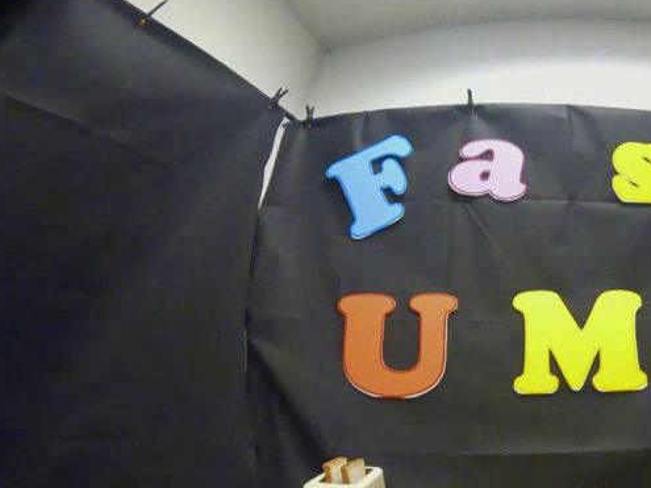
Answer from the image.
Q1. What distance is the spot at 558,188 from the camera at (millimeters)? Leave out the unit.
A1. 1012

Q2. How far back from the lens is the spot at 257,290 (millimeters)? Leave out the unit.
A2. 1191

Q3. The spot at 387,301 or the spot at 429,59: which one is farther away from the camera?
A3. spot at 429,59

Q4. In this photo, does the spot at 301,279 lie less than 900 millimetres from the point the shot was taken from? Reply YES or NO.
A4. NO

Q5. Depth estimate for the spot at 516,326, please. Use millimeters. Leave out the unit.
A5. 918

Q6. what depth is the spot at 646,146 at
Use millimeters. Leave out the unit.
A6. 933

